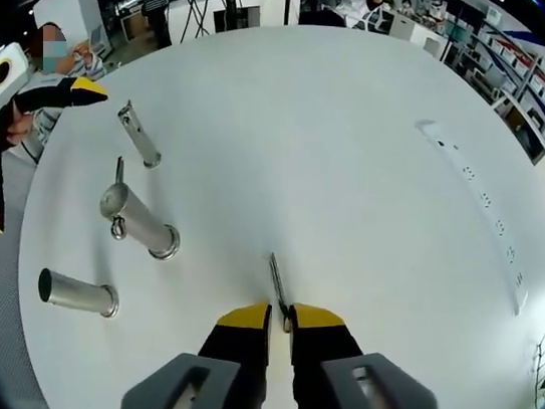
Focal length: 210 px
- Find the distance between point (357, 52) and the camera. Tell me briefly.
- The distance from the camera to point (357, 52) is 34.6cm.
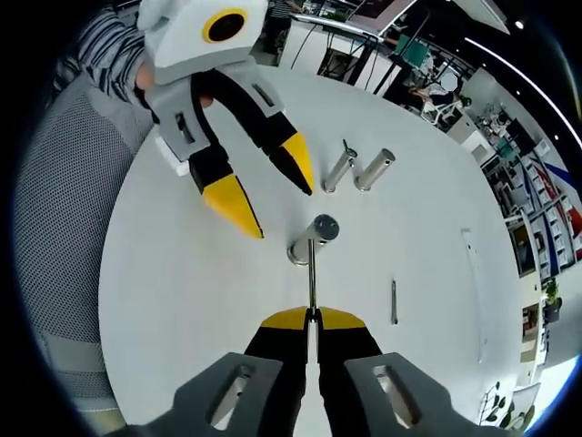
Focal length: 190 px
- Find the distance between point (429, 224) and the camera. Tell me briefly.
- The distance from the camera to point (429, 224) is 26.7cm.
